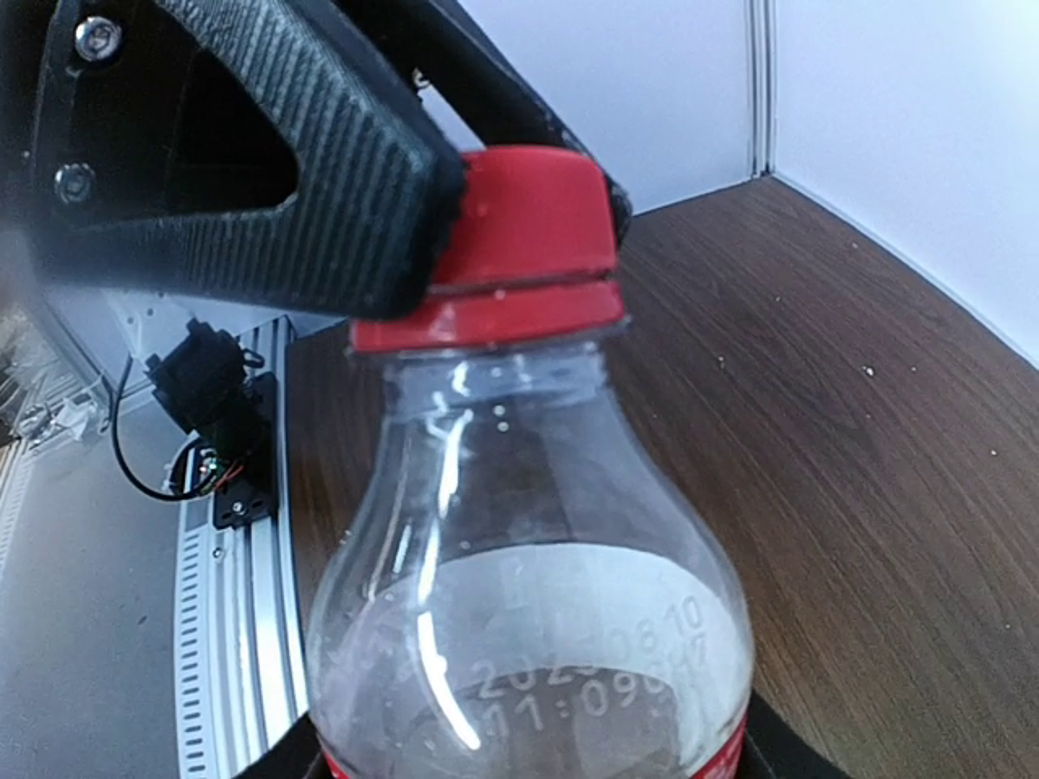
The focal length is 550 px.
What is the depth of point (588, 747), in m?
0.053
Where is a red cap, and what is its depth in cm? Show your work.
Location: (525, 266)
Endpoints: (468, 154), (490, 343)
Apparent size = sqrt((490 - 468)^2 + (343 - 154)^2) = 190 px
Actual size: about 2.1 cm
Depth = focal length * actual size / apparent size = 550 * 2.1 / 190 = 6.1 cm
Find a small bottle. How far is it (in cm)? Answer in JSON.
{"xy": [528, 615], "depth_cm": 5.8}
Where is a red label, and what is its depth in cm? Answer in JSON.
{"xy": [731, 750], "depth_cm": 5.8}
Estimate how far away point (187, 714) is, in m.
0.319
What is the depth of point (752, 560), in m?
0.345
